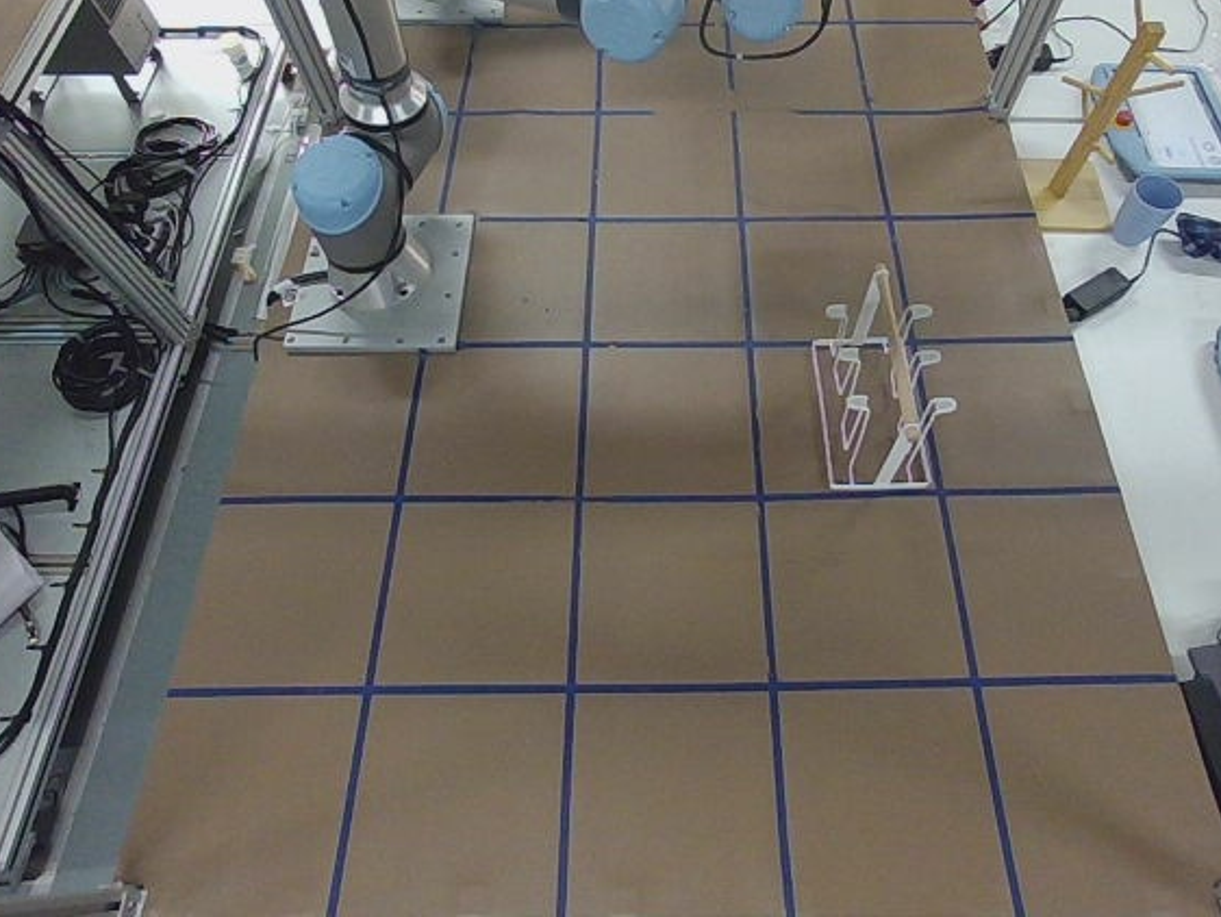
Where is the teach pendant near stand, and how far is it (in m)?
(1185, 133), 1.463 m
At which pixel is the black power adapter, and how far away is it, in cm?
(1100, 290), 129.0 cm
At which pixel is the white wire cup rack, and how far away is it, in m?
(876, 416), 1.107 m
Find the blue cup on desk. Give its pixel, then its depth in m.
(1152, 198), 1.307 m
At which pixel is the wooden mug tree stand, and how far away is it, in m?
(1070, 192), 1.399 m
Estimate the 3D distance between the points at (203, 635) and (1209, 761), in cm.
117.9
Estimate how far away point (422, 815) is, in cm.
88.1
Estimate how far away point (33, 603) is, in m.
1.636
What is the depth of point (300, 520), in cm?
105.1
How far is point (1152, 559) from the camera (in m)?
1.089
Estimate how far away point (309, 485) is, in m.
1.071
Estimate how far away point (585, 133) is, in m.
1.395
